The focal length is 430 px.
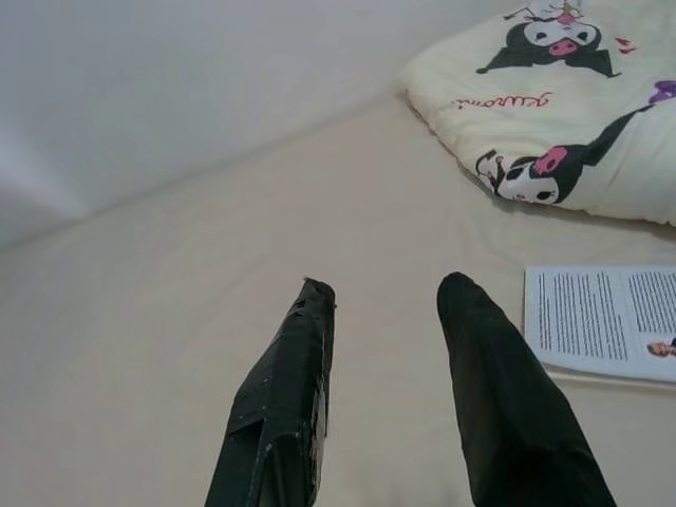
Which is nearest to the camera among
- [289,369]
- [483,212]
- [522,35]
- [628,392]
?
[289,369]

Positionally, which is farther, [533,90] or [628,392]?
[533,90]

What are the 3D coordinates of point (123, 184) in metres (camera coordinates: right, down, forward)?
(-0.469, -0.148, 0.914)

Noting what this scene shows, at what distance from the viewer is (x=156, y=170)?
2.977 ft

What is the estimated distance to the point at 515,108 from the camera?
24.50 inches

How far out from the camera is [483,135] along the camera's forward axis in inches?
23.54

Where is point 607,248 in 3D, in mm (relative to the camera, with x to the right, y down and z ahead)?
(292, -5, 468)

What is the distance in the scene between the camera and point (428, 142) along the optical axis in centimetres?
73.3

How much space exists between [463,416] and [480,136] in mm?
581

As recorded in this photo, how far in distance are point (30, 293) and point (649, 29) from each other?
46.24 inches

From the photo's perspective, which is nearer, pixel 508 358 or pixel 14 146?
pixel 508 358

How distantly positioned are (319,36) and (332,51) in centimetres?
3.6

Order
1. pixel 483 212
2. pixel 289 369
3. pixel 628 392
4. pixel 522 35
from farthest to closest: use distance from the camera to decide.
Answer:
1. pixel 522 35
2. pixel 483 212
3. pixel 628 392
4. pixel 289 369

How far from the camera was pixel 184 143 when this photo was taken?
88.3 cm

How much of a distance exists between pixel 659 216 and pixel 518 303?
17.1cm

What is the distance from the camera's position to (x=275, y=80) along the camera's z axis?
842 mm

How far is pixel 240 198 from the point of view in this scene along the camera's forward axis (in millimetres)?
806

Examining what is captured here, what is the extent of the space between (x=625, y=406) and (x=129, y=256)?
2.559 feet

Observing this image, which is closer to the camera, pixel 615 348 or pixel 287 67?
pixel 615 348

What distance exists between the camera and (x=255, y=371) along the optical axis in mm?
74

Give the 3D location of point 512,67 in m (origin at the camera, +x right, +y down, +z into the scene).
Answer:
(0.277, -0.302, 0.691)

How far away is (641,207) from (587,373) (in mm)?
199

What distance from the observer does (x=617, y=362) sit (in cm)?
36.7
